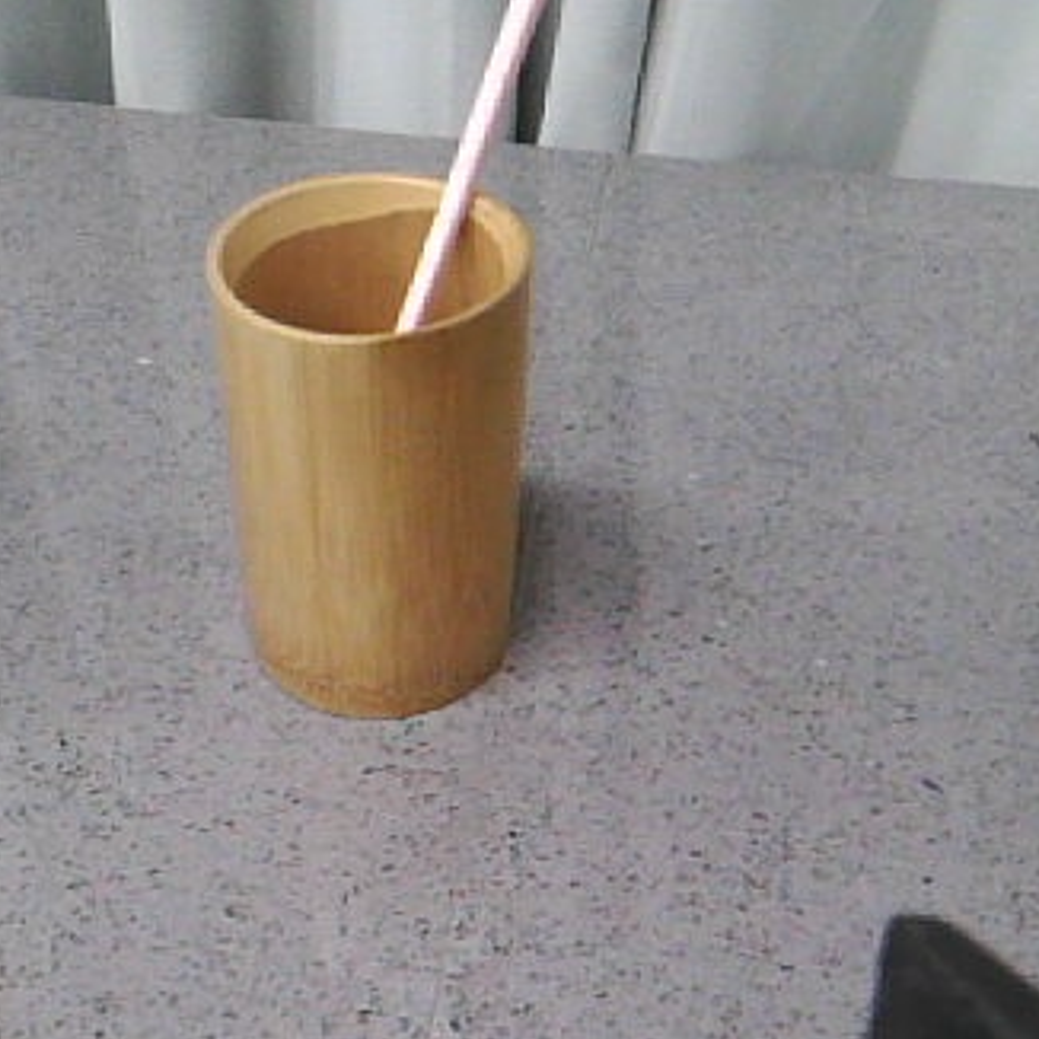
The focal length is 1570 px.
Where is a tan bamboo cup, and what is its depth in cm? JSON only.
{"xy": [374, 438], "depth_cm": 37.5}
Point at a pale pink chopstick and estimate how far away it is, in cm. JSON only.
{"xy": [428, 253], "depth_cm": 40.9}
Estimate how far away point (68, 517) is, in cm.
51.5
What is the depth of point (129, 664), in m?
0.464
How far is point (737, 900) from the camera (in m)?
0.403
